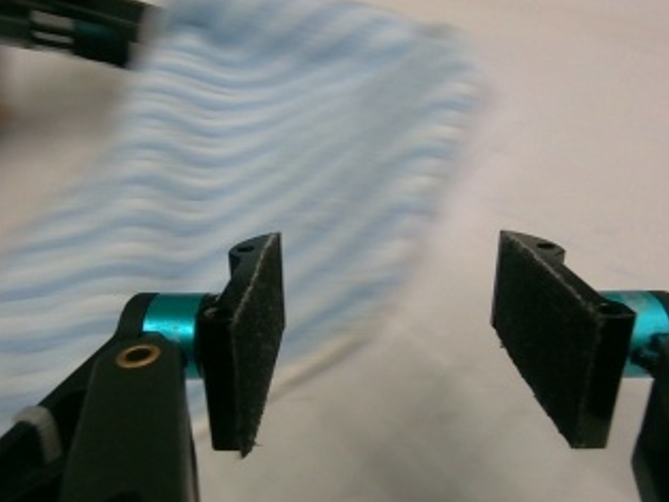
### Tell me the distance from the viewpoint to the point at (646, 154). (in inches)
6.9 in.

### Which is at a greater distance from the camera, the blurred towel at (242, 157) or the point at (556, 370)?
The blurred towel at (242, 157).

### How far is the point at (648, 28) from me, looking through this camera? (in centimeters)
22.6 cm.

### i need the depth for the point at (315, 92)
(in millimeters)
249 mm.

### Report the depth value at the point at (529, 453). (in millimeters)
122 mm.

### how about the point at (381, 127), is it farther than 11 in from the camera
No.

